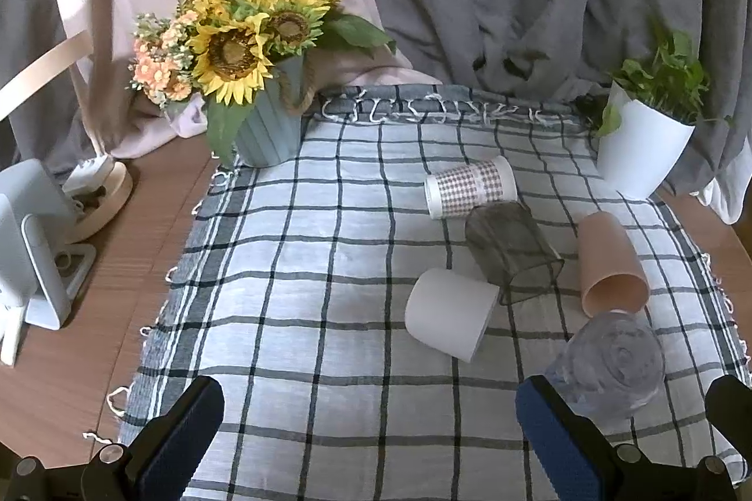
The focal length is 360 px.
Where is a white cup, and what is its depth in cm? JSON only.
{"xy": [449, 308], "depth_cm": 26.9}
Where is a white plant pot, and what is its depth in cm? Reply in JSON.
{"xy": [640, 154], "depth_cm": 37.1}
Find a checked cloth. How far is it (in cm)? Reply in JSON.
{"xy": [359, 447], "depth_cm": 26.2}
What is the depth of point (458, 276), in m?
0.287
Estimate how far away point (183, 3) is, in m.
0.262
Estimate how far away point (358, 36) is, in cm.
40.4
